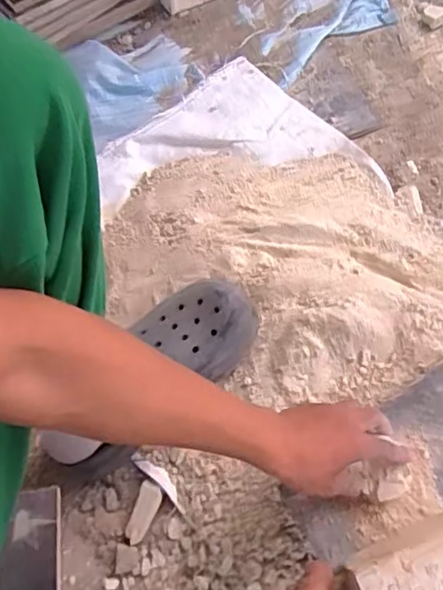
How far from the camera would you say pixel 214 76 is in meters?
0.92

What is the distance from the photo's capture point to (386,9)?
1.01 m

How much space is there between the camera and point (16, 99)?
0.31 m

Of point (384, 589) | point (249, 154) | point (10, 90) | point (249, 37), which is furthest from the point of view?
point (249, 37)

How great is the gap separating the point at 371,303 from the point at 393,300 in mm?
26

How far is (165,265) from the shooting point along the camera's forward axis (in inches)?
30.14

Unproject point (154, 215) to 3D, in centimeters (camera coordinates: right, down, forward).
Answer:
(-9.4, -11.4, 81.1)

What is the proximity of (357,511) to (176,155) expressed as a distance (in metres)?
0.54

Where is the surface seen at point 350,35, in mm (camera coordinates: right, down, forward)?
(236, -477, 988)

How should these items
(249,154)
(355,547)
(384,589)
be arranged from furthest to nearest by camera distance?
1. (249,154)
2. (355,547)
3. (384,589)

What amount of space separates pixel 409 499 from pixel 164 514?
26.2cm

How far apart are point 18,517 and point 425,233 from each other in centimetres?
56.5

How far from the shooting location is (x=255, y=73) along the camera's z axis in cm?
91.9

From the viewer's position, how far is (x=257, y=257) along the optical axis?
0.72 m

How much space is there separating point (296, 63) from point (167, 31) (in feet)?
0.78

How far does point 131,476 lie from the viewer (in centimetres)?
69.4

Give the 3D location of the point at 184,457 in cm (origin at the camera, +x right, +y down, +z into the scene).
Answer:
(-3.9, 17.7, 67.4)

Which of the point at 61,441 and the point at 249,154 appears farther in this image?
the point at 249,154

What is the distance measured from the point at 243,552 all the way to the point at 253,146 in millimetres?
546

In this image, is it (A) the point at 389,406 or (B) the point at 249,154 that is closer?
(A) the point at 389,406

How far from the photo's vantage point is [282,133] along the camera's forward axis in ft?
2.87

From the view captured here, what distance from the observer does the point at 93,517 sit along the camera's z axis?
67.8cm
